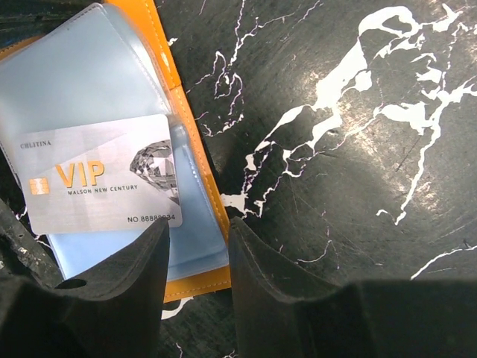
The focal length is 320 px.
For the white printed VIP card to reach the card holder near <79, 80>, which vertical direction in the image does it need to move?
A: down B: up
B: up

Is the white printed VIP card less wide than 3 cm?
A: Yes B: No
B: No

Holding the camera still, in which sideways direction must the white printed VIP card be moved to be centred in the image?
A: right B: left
A: right

